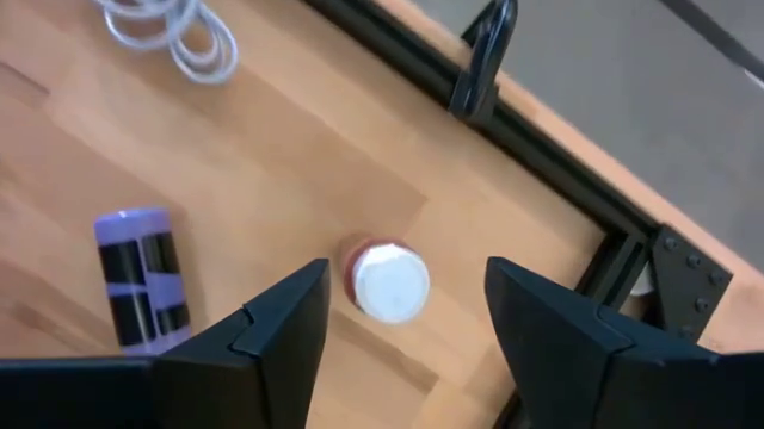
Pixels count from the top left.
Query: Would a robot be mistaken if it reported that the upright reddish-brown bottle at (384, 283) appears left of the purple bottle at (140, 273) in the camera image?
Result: yes
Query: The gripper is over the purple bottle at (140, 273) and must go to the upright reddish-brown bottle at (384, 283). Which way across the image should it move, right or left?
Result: right
